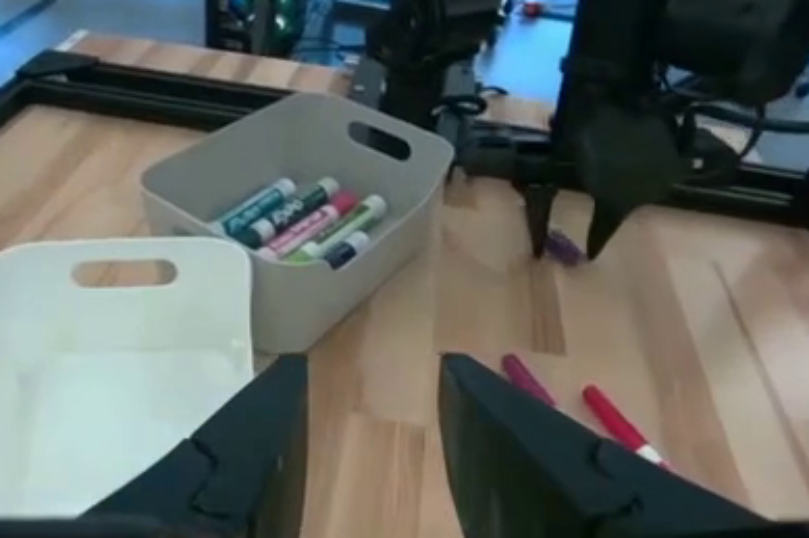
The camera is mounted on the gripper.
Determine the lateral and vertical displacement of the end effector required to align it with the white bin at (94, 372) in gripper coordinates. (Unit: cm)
left by 14.2 cm, down by 13.8 cm
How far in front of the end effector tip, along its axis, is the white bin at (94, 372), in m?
roughly 0.257 m
